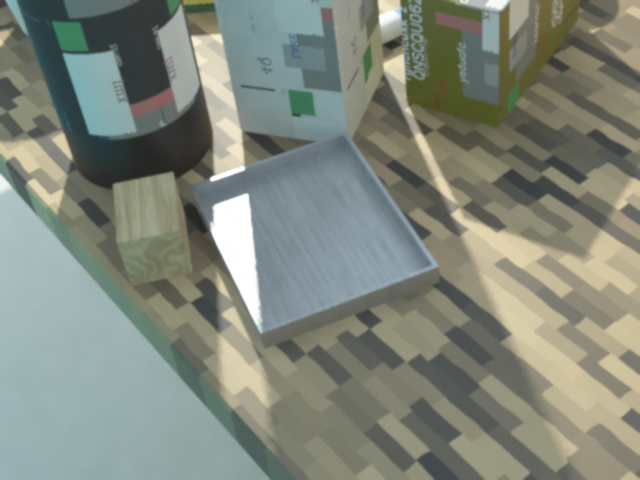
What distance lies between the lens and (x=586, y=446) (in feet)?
1.620

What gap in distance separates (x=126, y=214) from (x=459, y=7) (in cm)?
21.6

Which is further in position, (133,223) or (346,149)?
(346,149)

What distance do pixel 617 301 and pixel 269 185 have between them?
208mm

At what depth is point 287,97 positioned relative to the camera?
25.39 inches

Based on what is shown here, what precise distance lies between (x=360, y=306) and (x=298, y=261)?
4.9cm

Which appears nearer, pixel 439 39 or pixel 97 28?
pixel 97 28

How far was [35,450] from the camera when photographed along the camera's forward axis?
1.379m

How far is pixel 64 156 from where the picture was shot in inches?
26.78

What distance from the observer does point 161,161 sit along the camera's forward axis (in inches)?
25.19

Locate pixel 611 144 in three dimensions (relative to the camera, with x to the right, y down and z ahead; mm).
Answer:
(169, -55, 633)

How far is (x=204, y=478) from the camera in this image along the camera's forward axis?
1323 mm

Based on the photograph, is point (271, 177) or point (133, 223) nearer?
point (133, 223)

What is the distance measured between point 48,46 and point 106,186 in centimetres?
10.0

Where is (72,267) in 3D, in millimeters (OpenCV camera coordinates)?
(-362, 40, 1603)

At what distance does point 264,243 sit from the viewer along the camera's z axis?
1.978 feet

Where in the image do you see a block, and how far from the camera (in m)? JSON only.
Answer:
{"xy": [151, 229], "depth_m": 0.577}

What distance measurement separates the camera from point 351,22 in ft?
2.046
